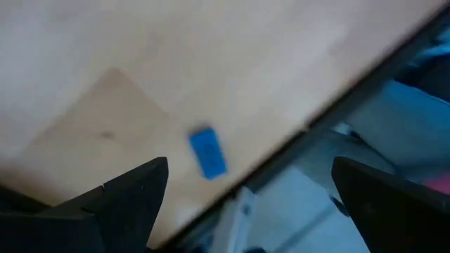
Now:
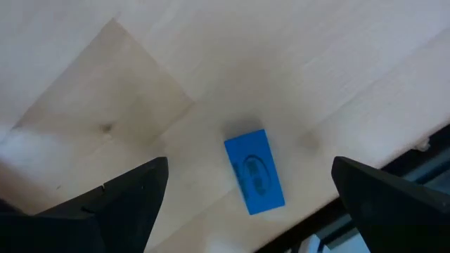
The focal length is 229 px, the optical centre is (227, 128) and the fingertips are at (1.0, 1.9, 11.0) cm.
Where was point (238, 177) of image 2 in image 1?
[199, 158]
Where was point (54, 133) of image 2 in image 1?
[66, 142]
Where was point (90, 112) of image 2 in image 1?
[95, 125]
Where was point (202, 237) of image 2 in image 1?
[174, 202]
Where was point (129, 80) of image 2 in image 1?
[123, 103]
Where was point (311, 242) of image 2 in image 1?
[242, 191]
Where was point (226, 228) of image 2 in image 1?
[191, 193]
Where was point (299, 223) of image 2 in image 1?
[238, 183]
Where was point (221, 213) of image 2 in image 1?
[188, 183]
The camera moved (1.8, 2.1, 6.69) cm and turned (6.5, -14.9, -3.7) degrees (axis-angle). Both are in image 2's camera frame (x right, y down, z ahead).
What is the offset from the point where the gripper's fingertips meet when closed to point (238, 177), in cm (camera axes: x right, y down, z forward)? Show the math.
In image 1: (199, 158)
Lens distortion: small
Corrected for the turn = (199, 158) rotated by (-6.5, 14.9, 3.7) degrees = (256, 185)
Shift in x = 256 - 238 = 18 px
Pixels from centre = 256 - 227 = 29 px
Depth = (focal length * move right - pixels from centre * move ahead) / shift = (229 * 1.8 - 29 * 6.69) / 18 = (412.2 - 194.01) / 18 = 218.19 / 18 = 12.1 cm
Right of the camera = (x - centre x) * depth / focal length = (238 - 227) * 12.1 / 229 = 0.6 cm
Down from the camera = (y - centre y) * depth / focal length = (177 - 128) * 12.1 / 229 = 2.6 cm
Offset = (right, down, depth) - fingertips = (0.6, 2.6, 12.1) - (1.0, 1.9, 11.0) = (-0.4, 0.7, 1.1) cm
Would the fingertips close on that exact spot? maybe
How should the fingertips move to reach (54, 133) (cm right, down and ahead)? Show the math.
In image 1: (66, 142)
Lens distortion: small
Corrected for the turn = (66, 142) rotated by (-6.5, 14.9, 3.7) degrees = (140, 157)
Shift in x = 140 - 54 = 86 px
Pixels from centre = 140 - 227 = -87 px
Depth = (focal length * move right - pixels from centre * move ahead) / shift = (229 * 1.8 - (-87) * 6.69) / 86 = (412.2 - (-582.03)) / 86 = 994.23 / 86 = 11.6 cm
Right of the camera = (x - centre x) * depth / focal length = (54 - 227) * 11.6 / 229 = -8.8 cm
Down from the camera = (y - centre y) * depth / focal length = (133 - 128) * 11.6 / 229 = 0.3 cm
Offset = (right, down, depth) - fingertips = (-8.8, 0.3, 11.6) - (1.0, 1.9, 11.0) = (-9.8, -1.6, 0.6) cm
Would the fingertips close on that exact spot? no
